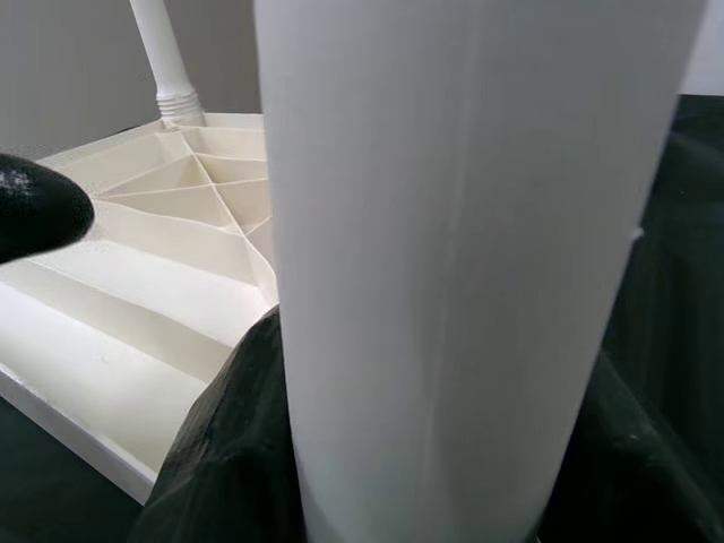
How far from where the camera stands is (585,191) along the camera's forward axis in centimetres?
4.8

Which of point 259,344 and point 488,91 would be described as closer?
point 488,91

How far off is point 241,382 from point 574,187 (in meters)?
0.048

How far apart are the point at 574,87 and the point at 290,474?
0.055 meters

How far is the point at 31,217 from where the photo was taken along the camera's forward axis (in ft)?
0.293

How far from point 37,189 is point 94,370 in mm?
152

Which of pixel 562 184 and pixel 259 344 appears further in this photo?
pixel 259 344

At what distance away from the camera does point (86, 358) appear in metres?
0.221

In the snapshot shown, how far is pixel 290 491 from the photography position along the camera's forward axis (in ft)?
0.193

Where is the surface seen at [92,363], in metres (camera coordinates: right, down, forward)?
(-0.129, 0.048, 0.218)

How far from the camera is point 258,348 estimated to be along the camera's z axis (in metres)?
0.067

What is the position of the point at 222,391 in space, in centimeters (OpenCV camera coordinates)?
(-1.9, 1.7, 6.1)

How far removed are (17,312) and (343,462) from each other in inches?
10.88

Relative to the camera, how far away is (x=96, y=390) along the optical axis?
7.88 inches

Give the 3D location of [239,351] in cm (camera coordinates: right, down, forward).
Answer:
(-1.8, 1.3, 6.7)

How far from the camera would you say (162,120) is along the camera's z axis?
496 millimetres

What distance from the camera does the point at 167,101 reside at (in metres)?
0.483

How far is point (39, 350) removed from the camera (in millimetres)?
230

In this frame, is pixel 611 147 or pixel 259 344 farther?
pixel 259 344

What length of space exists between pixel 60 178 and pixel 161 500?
76 millimetres
